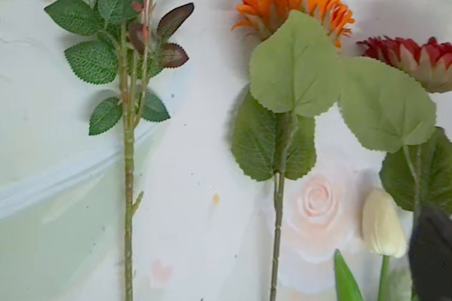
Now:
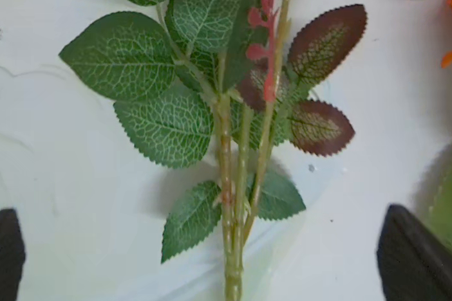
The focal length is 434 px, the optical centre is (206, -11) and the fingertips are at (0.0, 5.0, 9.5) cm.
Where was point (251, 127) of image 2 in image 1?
[138, 64]
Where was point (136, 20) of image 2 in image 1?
[79, 2]
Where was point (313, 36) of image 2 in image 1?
[169, 18]
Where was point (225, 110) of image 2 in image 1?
[124, 53]
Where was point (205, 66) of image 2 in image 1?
[114, 32]
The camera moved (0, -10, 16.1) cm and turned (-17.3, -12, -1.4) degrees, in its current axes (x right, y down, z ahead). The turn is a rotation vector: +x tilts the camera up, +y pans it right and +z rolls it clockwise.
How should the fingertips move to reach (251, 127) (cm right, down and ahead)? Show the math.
Same point in image 1: (138, 64)
Lens distortion: small
With the camera's turn undone = (138, 64) rotated by (17.3, 12, 1.4) degrees = (230, -69)
Disparity in y = -69 - 127 = -196 px
Pixels from centre = -69 - (-11) = -58 px
Depth = (focal length · move down - pixels from centre · move ahead) / disparity = (434 · (-10) - (-58) · 16.1) / (-196) = (-4340 - (-933.8)) / (-196) = -3406.2 / (-196) = 17.4 cm
Right of the camera ≈ 1.8 cm
Down from the camera ≈ 5.2 cm
From the fingertips = (right, down, depth) - fingertips = (1.8, 5.2, 17.4) - (0.0, 5.0, 9.5) = (1.8, 0.2, 7.9) cm
If I closed now, would that point be between the fingertips? no
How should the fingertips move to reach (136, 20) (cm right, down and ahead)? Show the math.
Same point in image 1: (79, 2)
Lens distortion: small
With the camera's turn undone = (79, 2) rotated by (17.3, 12, 1.4) degrees = (172, -132)
Disparity in y = -132 - 20 = -152 px
Pixels from centre = -132 - (-11) = -121 px
Depth = (focal length · move down - pixels from centre · move ahead) / disparity = (434 · (-10) - (-121) · 16.1) / (-152) = (-4340 - (-1948.1)) / (-152) = -2391.9 / (-152) = 15.7 cm
Right of the camera = (x - centre x) · depth / focal length = (136 - 206) · 15.7 / 434 = -2.5 cm
Down from the camera = (y - centre y) · depth / focal length = (20 - (-11)) · 15.7 / 434 = 1.1 cm
From the fingertips = (right, down, depth) - fingertips = (-2.5, 1.1, 15.7) - (0.0, 5.0, 9.5) = (-2.5, -3.9, 6.2) cm
If I closed now, would that point be between the fingertips? no
